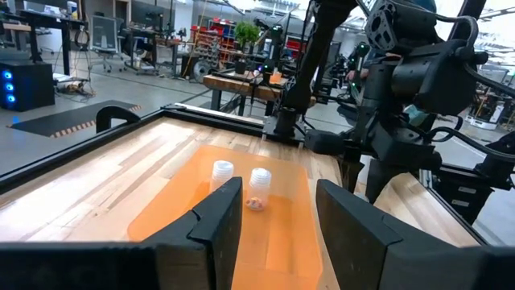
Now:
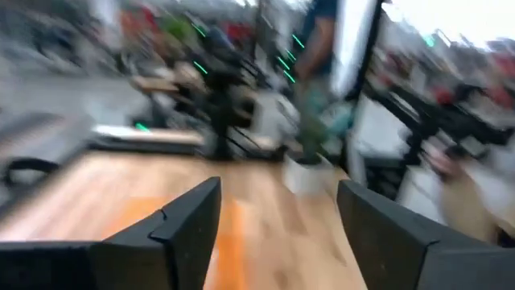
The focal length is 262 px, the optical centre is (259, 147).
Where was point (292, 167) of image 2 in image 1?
hidden
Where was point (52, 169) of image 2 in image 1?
[134, 120]
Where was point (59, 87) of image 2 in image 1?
[134, 82]
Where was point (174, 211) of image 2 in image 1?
on the gripper
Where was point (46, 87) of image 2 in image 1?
[124, 81]
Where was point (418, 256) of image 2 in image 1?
on the gripper
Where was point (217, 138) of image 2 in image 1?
[280, 120]
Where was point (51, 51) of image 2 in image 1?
[133, 52]
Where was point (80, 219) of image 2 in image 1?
[155, 160]
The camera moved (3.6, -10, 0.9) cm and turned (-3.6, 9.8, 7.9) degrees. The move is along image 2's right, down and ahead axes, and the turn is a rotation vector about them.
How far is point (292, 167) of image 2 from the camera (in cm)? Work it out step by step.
In image 1: hidden, so can't triangulate
Depth by eye ≈ 61.5 cm
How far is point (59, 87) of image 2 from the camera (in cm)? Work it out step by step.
In image 1: (134, 82)
Lens distortion: small
Corrected for the turn = (134, 82) rotated by (3.6, -9.8, -7.9) degrees = (60, 80)
Parallax in y = 80 - 87 = -7 px, too small to triangulate
Depth by eye ≈ 374.2 cm
